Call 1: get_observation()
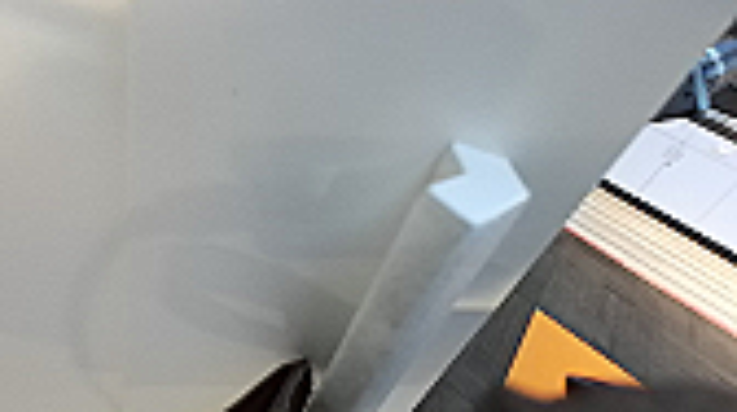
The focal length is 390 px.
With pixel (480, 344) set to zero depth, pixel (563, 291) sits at 0.5 meters.
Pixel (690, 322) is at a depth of 2.2 meters.
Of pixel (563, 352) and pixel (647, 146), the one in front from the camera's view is pixel (563, 352).
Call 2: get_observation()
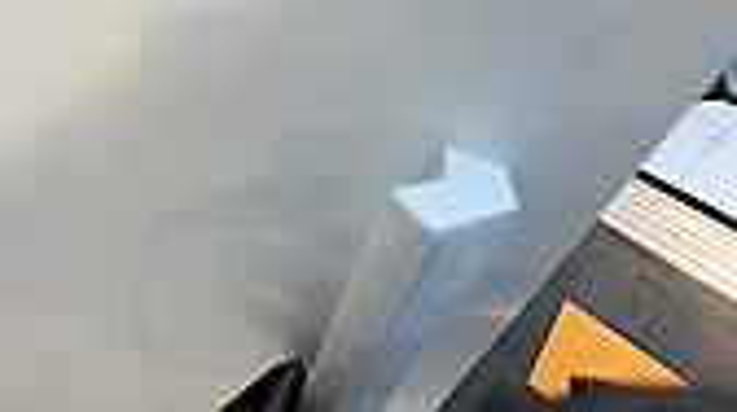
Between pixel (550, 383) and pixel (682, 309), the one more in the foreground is pixel (550, 383).
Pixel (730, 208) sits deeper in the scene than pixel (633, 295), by 1.0 meters.
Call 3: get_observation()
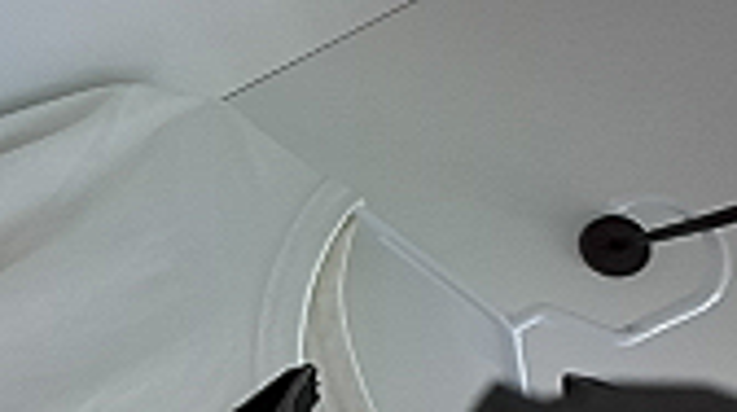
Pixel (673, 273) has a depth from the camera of 0.3 meters.
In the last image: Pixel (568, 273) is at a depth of 0.3 meters.
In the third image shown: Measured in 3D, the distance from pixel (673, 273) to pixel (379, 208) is 0.2 meters.
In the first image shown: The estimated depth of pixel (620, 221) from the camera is 3.0 meters.
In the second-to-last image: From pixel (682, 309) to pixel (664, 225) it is 1.0 meters.
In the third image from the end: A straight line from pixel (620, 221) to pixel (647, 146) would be 0.7 meters long.
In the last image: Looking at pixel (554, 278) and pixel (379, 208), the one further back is pixel (379, 208).
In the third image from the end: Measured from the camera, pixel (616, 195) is 3.4 meters away.
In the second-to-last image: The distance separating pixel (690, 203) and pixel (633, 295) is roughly 1.8 meters.
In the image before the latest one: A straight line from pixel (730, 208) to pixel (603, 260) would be 1.7 meters long.
